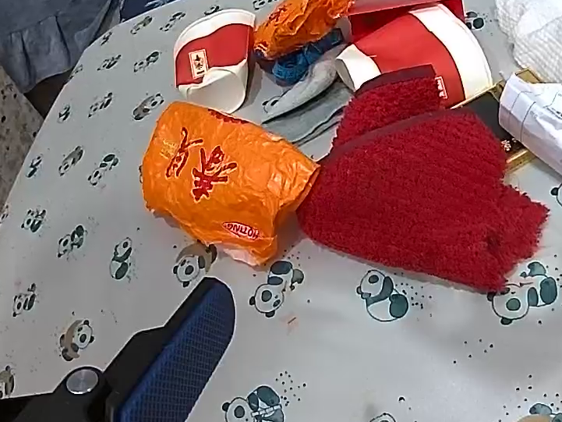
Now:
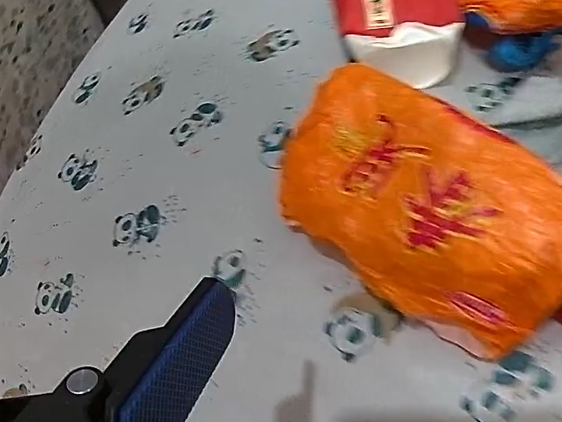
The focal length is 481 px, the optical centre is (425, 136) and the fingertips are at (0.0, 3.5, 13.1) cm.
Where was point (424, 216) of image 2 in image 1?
[200, 177]
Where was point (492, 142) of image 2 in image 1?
[235, 125]
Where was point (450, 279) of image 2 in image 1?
[221, 214]
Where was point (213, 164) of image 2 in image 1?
[113, 191]
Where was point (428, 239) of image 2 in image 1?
[203, 190]
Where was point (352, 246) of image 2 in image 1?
[173, 208]
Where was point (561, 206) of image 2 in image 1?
[271, 152]
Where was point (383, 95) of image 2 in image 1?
[183, 115]
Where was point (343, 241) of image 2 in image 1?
[169, 208]
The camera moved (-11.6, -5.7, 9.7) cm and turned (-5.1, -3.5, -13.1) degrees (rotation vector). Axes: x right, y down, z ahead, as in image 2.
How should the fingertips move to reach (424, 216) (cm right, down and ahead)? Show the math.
Match in image 1: (200, 177)
Lens distortion: too large to triangulate
Depth by eye ≈ 17.5 cm
Right of the camera = (x - centre x) × depth / focal length = (424 - 425) × 17.5 / 481 = 0.0 cm
Down from the camera = (y - centre y) × depth / focal length = (216 - 136) × 17.5 / 481 = 2.9 cm
From the fingertips = (right, down, depth) - fingertips = (0.0, 2.9, 17.5) - (0.0, 3.5, 13.1) = (0.0, -0.6, 4.4) cm
If I closed now, would that point be between the fingertips? no
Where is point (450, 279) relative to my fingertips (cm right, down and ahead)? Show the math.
Match in image 1: (221, 214)
Lens distortion: too large to triangulate
Depth by eye ≈ 17.1 cm
Right of the camera ≈ 0.9 cm
Down from the camera ≈ 5.3 cm
From the fingertips = (right, down, depth) - fingertips = (0.9, 5.3, 17.1) - (0.0, 3.5, 13.1) = (0.9, 1.8, 4.0) cm
If I closed now, would that point be between the fingertips? no
